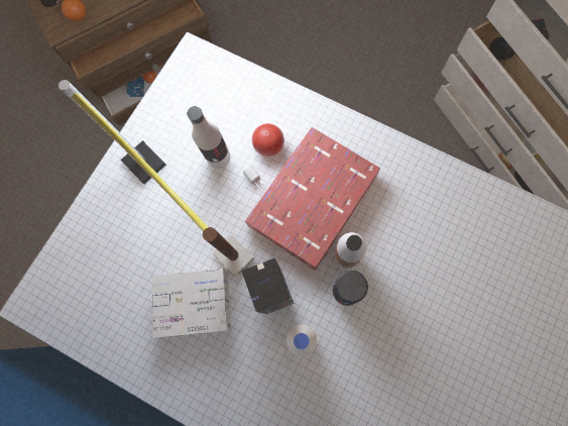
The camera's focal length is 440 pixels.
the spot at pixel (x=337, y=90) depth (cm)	212.7
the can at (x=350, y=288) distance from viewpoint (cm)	87.9
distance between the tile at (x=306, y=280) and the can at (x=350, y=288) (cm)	15.2
